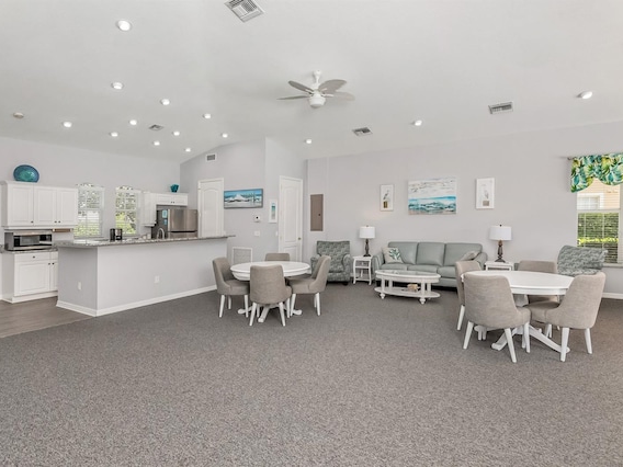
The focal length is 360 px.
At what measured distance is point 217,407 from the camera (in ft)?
8.37

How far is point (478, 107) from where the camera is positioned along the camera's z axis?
594cm

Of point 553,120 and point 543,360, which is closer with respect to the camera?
point 543,360

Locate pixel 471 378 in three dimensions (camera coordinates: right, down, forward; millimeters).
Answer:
(1338, 1222, 3073)

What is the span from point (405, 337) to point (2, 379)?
12.6 ft

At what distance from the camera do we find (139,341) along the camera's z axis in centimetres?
393

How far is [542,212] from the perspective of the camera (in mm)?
6654

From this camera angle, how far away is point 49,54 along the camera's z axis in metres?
4.15

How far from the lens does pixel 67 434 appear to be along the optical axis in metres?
2.20

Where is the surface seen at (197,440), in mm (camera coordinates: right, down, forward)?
(-688, 1251, 2170)

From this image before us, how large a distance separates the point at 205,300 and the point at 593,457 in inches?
203

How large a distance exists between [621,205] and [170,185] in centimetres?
910

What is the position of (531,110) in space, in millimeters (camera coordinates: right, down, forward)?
(3528, -1982, 5904)

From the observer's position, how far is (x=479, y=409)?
2569 millimetres

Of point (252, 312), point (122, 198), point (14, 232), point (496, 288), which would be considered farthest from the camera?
point (122, 198)

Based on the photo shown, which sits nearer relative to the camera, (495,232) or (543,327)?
(543,327)

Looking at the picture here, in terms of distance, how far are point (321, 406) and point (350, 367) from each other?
76 cm

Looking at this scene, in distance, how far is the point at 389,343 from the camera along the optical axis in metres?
3.96

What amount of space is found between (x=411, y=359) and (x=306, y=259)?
5.52m

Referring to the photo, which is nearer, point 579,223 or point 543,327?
point 543,327

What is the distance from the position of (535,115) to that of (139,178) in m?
7.95

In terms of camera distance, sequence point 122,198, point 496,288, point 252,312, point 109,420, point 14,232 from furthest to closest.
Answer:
point 122,198
point 14,232
point 252,312
point 496,288
point 109,420

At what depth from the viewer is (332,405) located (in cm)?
261
